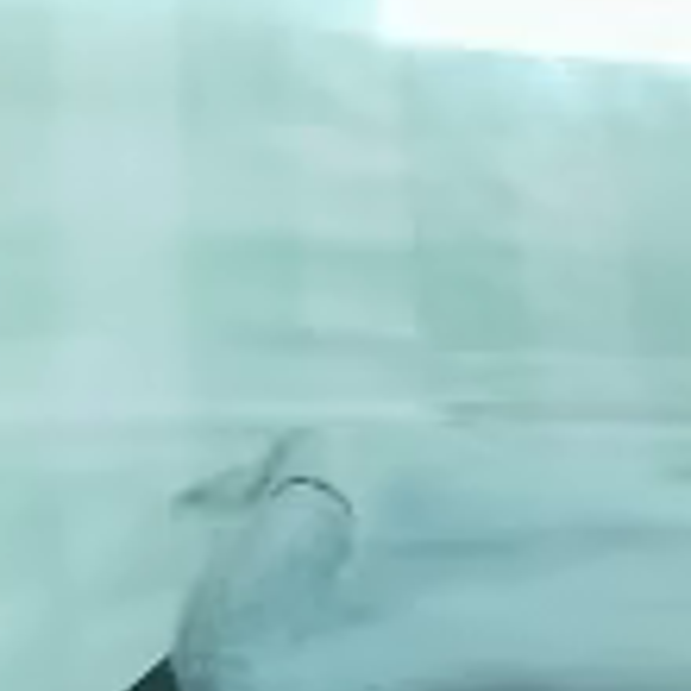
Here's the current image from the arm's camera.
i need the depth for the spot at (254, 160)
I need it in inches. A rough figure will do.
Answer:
19
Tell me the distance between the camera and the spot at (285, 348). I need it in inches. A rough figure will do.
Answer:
19
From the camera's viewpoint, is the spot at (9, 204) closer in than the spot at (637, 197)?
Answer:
yes
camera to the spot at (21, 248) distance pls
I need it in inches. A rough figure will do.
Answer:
18
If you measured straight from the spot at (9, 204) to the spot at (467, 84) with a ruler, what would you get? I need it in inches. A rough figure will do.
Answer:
7
